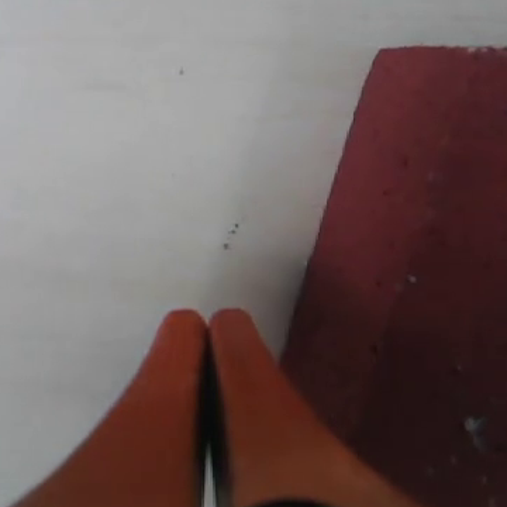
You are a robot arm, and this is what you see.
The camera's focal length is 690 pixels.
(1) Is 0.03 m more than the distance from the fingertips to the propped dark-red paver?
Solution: Nope
